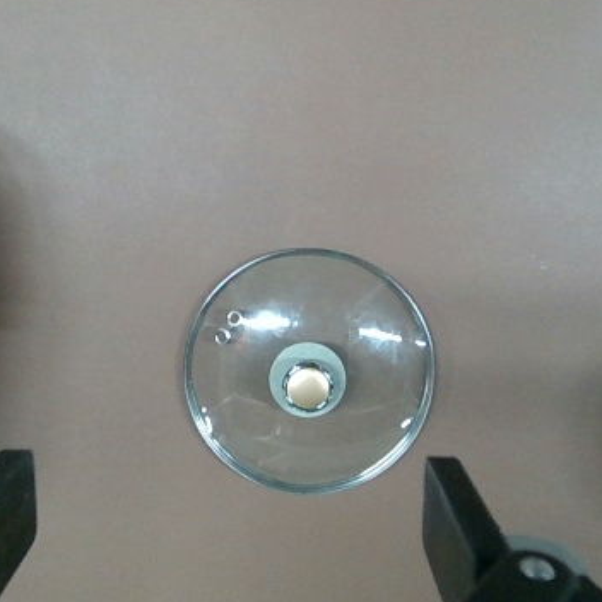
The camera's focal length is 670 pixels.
width across the lid = 24 centimeters.
